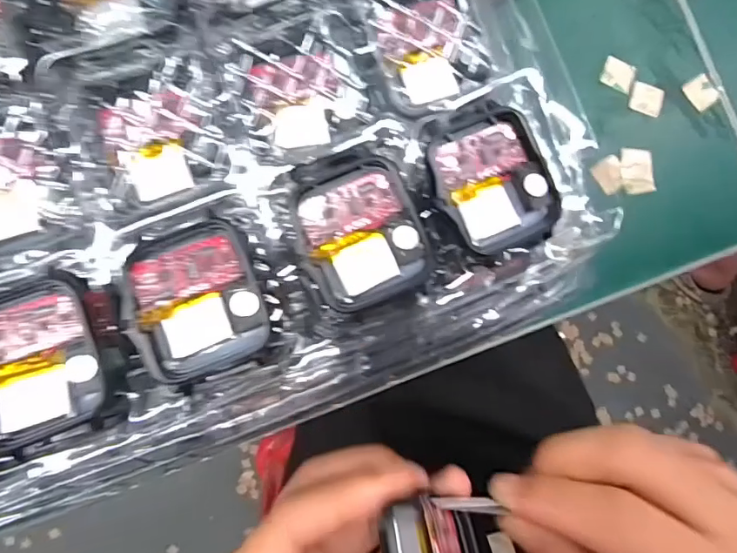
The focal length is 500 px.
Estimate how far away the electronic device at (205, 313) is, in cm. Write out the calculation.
Edges: (166, 238), (215, 374)
Actual size ≈ 4.3 cm
Size in pixels = √((215 − 166)² + (374 − 238)²) = 145 px
Depth = focal length × actual size ÷ size in pixels = 500 × 4.3 ÷ 145 = 14.8 cm
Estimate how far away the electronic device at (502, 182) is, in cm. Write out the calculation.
Edges: (461, 116), (519, 247)
Actual size ≈ 4.6 cm
Size in pixels = √((519 − 461)² + (247 − 116)²) = 143 px
Depth = focal length × actual size ÷ size in pixels = 500 × 4.6 ÷ 143 = 16.1 cm
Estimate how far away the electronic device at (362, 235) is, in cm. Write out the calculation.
Edges: (326, 169), (381, 304)
Actual size ≈ 4.5 cm
Size in pixels = √((381 − 326)² + (304 − 169)²) = 146 px
Depth = focal length × actual size ÷ size in pixels = 500 × 4.5 ÷ 146 = 15.4 cm
